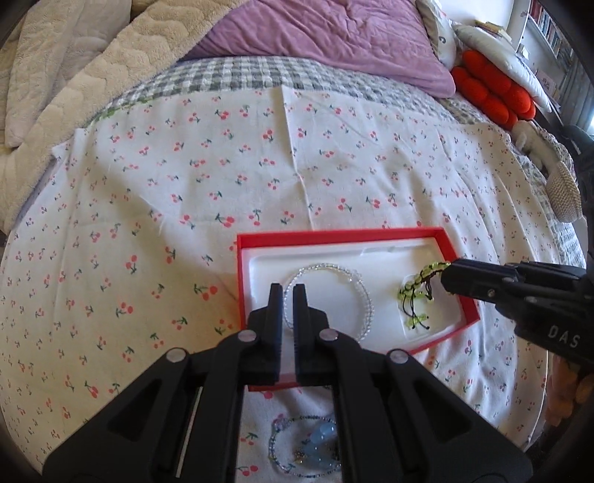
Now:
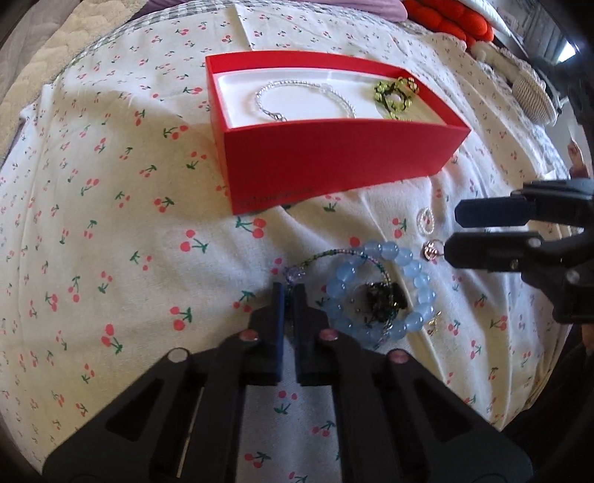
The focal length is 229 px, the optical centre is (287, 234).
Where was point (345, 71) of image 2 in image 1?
[379, 243]
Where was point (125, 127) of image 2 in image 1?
[155, 255]
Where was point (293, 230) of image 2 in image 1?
[293, 400]
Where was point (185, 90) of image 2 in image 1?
[217, 217]
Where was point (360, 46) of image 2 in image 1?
[406, 155]
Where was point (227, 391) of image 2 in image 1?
on the gripper
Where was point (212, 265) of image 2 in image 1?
hidden
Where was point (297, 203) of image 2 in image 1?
hidden
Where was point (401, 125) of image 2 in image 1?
hidden
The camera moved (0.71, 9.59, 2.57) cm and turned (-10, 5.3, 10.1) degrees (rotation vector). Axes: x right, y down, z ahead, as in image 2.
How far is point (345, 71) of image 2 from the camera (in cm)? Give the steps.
Match in image 1: (379, 243)
Lens distortion: too large to triangulate
Depth by eye ≈ 14.5 cm
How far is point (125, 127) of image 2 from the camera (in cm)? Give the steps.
Match in image 1: (155, 255)
Lens distortion: too large to triangulate
Depth by eye ≈ 13.5 cm
